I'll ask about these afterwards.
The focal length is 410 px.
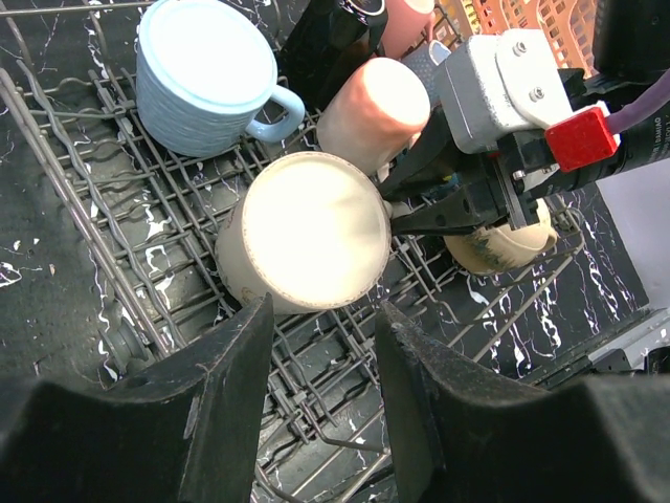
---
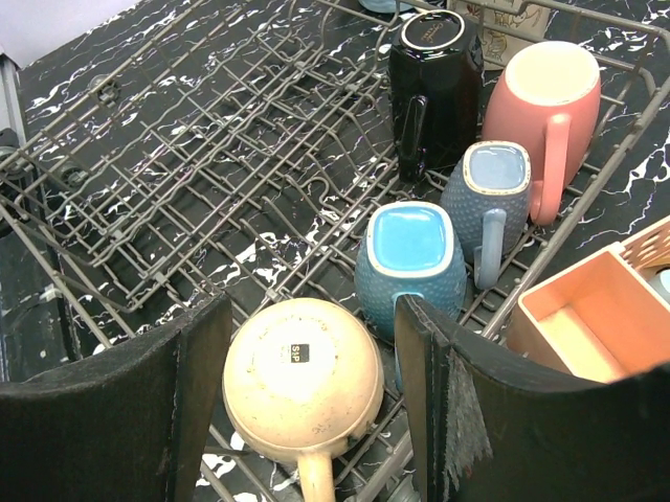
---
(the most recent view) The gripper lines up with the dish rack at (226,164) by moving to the left.
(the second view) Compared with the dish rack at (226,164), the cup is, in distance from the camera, closer.
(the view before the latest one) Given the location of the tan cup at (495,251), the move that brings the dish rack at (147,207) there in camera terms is 32.3 cm right, 3.6 cm down and 8.5 cm forward.
